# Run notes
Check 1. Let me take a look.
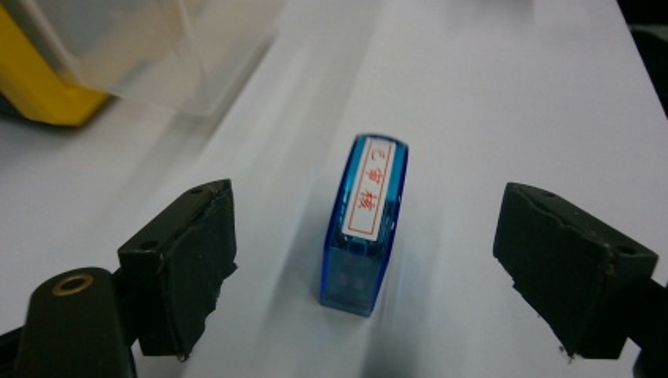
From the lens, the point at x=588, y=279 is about 68 millimetres away.
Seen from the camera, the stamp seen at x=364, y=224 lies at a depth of 98 millimetres.
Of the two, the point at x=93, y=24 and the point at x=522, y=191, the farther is the point at x=93, y=24.
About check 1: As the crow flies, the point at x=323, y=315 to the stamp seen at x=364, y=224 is 60 millimetres.
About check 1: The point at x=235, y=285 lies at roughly 145 millimetres from the camera.
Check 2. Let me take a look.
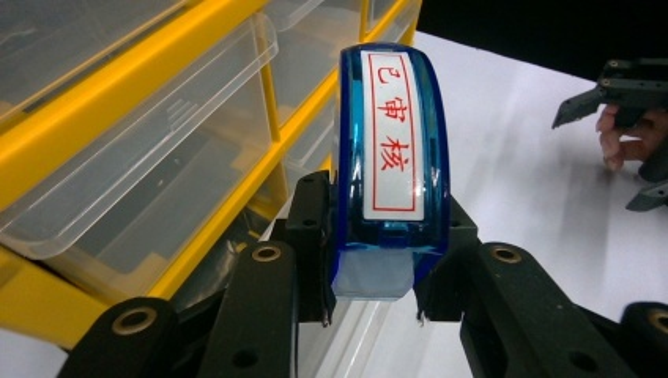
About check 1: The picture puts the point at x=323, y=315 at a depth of 139 millimetres.
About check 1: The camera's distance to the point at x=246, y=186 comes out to 174 millimetres.
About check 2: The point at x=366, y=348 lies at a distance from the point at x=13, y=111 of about 246 millimetres.
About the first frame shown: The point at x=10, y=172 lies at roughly 174 millimetres from the camera.
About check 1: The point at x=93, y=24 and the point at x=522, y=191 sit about 166 millimetres from each other.
